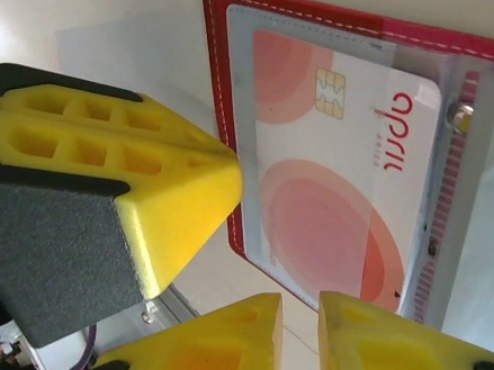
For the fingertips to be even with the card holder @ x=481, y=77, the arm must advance 0.8 cm.
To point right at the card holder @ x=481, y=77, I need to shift 3.2 cm to the right and 5.0 cm up.
